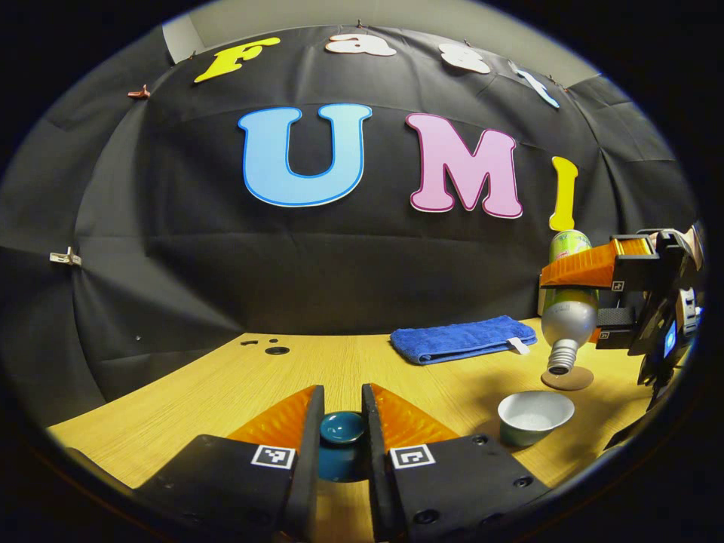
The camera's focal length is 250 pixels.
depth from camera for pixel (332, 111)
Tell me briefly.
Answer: From the lens, pixel (332, 111) is about 47.7cm away.
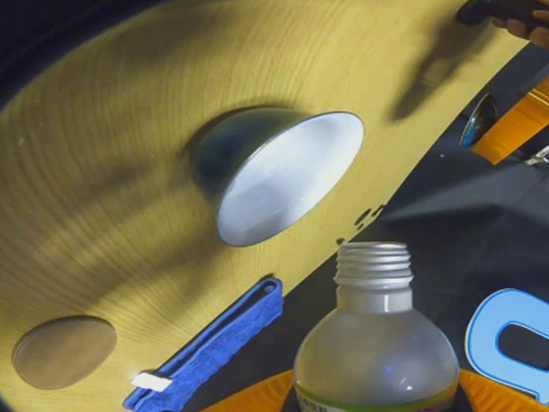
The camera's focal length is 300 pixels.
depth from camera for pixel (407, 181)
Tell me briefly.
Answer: From the lens, pixel (407, 181) is about 61.5cm away.
